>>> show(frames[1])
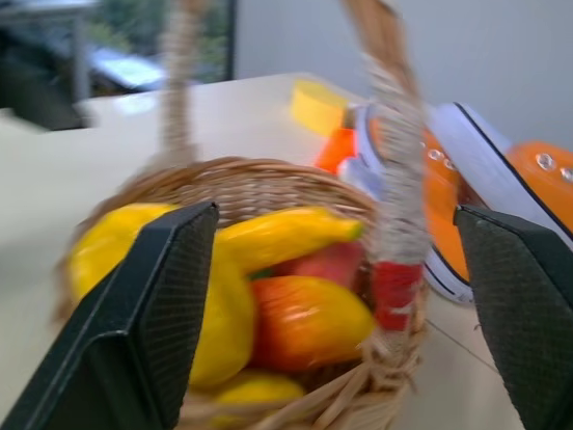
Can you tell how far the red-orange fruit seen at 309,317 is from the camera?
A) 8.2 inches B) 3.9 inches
A
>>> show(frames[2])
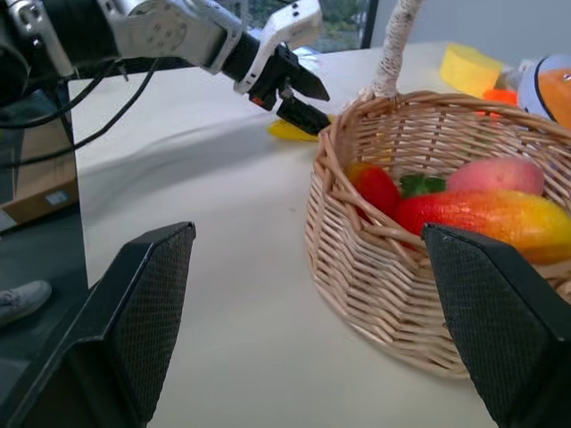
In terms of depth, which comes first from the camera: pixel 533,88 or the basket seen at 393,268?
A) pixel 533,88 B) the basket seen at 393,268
B
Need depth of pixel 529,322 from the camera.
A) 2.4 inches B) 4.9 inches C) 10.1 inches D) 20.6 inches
A
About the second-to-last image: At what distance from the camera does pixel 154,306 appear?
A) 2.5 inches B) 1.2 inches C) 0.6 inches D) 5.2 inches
A
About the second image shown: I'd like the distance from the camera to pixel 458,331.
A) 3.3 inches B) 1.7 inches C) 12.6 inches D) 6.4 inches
A
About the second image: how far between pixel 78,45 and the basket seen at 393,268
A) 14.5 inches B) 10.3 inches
B
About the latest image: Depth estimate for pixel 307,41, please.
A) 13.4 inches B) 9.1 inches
A
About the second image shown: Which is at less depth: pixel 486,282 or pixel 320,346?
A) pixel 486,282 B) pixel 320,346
A
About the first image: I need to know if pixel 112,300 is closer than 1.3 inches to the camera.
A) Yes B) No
B
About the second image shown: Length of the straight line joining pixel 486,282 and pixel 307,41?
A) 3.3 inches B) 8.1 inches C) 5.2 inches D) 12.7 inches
D
